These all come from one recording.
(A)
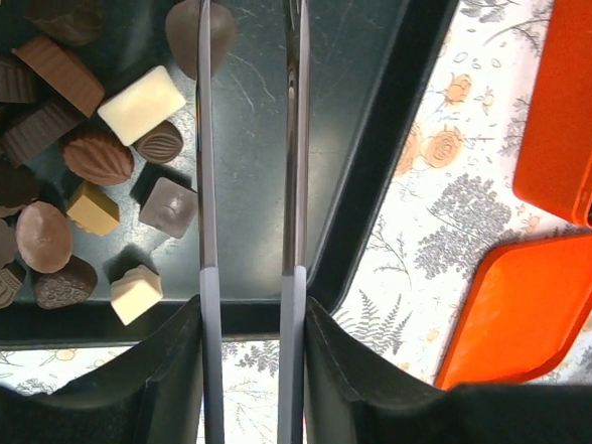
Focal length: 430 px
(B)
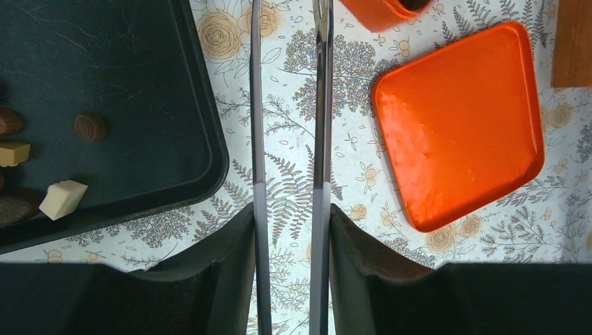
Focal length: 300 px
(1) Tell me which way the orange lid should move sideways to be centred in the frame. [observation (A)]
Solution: left
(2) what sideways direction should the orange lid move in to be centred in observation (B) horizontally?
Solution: left
